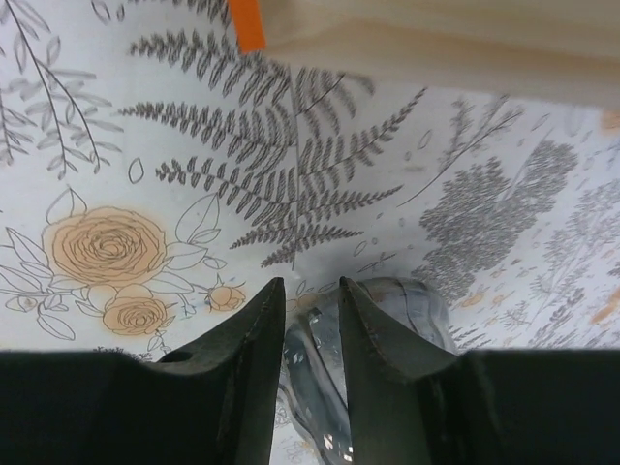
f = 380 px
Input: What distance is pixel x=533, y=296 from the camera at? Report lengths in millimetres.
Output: 294
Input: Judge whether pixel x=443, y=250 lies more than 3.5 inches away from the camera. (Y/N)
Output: Y
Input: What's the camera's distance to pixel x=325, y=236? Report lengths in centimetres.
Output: 17.3
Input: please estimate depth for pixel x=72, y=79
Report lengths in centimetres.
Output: 10.1
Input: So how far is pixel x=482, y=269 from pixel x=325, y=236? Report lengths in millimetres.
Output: 123
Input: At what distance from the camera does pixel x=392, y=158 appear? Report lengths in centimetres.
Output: 15.5
